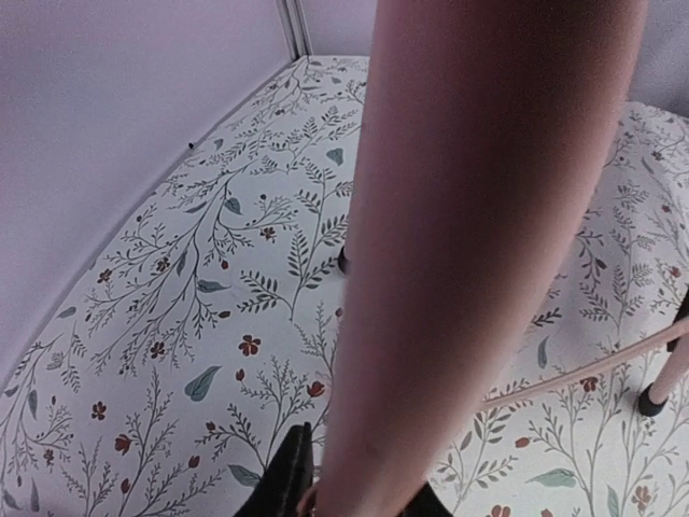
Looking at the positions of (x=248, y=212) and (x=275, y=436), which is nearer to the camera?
(x=275, y=436)

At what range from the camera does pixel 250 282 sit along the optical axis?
0.290 m

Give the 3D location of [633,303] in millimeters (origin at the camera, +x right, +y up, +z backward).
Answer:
(224, -38, -218)

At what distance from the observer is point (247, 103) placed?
49.8cm

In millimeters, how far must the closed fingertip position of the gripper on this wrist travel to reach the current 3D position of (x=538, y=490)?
156

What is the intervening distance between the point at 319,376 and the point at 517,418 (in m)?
0.130

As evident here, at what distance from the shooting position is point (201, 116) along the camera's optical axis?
47.8cm

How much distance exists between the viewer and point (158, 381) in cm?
24.3

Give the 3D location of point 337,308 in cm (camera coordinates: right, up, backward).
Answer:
(-0.3, -3.9, -26.2)

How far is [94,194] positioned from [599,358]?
1.661 ft

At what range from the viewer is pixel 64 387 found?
248 millimetres

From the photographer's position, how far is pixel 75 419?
22.7 centimetres

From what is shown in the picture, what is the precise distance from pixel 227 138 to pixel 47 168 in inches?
8.94

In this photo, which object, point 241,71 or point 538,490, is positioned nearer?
point 538,490

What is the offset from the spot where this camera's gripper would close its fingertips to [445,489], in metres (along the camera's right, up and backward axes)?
(0.059, -0.082, -0.080)

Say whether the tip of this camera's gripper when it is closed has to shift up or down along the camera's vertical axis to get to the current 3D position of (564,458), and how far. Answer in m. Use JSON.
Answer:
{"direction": "down", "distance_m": 0.070}

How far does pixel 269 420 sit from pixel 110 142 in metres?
0.356

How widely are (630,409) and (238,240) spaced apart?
1.107 feet

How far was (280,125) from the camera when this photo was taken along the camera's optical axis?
1.441 ft

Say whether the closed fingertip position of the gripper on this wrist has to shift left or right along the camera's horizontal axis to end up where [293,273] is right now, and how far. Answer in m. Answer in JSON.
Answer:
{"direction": "left", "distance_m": 0.038}

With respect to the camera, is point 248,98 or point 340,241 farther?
point 248,98

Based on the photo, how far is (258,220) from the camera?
0.334m

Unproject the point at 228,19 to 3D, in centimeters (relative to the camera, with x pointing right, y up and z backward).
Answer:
(-17.0, 35.4, -46.2)

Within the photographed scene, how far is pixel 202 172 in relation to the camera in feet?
1.322

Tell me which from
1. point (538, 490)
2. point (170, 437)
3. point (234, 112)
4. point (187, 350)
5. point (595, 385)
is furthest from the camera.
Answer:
point (234, 112)

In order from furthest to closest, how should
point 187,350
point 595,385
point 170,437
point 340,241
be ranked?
point 340,241 → point 187,350 → point 170,437 → point 595,385

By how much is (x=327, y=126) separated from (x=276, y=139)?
0.063 m
